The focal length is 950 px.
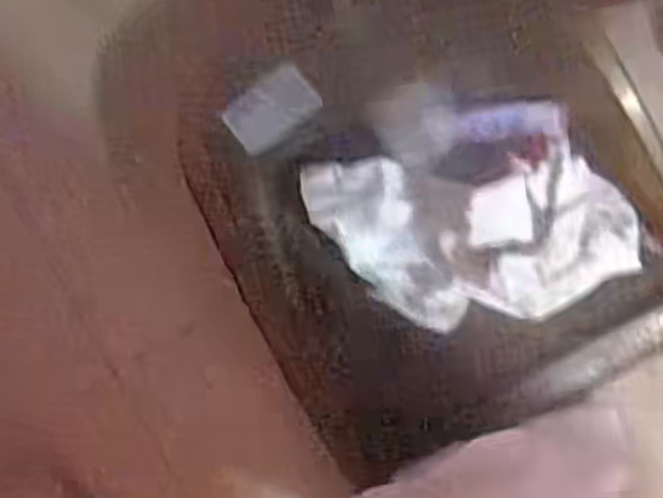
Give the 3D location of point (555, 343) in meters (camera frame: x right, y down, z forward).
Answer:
(0.134, 0.057, 0.566)

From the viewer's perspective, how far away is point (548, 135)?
563 mm

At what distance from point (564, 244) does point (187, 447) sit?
0.859ft

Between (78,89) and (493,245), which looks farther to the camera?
(78,89)

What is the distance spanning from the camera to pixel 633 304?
56.9 centimetres

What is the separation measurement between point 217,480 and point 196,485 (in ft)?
0.043

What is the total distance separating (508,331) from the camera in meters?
0.567

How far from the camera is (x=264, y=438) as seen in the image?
606 millimetres

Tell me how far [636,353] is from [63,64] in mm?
446

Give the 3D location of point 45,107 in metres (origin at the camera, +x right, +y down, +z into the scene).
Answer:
(-0.198, -0.098, 0.674)

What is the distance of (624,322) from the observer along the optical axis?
570mm

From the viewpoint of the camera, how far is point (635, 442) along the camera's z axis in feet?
1.847

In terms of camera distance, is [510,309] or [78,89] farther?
[78,89]

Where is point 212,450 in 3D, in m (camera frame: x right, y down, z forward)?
(-0.075, 0.126, 0.596)

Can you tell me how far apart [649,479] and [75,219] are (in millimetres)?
401

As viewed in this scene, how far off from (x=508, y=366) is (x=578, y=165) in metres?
0.126

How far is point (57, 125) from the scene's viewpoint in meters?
0.665

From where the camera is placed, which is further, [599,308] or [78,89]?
[78,89]

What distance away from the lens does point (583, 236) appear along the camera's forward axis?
0.563 m

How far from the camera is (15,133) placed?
0.657 metres

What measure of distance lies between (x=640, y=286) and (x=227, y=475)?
279 millimetres
